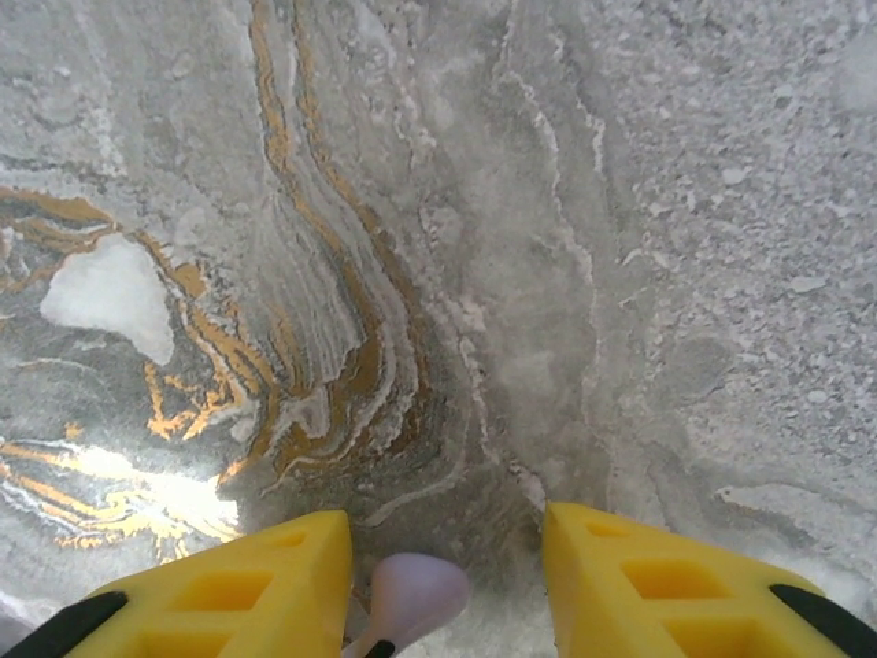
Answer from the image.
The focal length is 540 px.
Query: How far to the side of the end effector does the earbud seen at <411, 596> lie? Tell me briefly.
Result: About 0.6 cm left, I think.
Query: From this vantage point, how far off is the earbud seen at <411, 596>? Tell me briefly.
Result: 8.8 cm from the camera.
